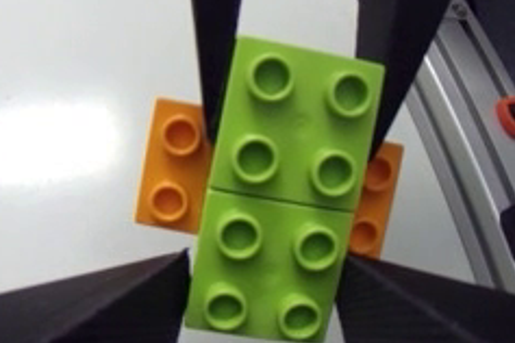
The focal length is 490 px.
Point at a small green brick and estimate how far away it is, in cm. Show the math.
Pixel: (303, 100)
Edges: (282, 199), (311, 50)
Span in pixels = sqrt((311 - 282)^2 + (199 - 50)^2) = 152 px
Actual span: about 3.0 cm
Depth = focal length * actual span / span in pixels = 490 * 3.0 / 152 = 9.7 cm
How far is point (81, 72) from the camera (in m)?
0.296
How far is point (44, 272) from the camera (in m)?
0.228
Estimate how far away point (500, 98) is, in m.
0.323
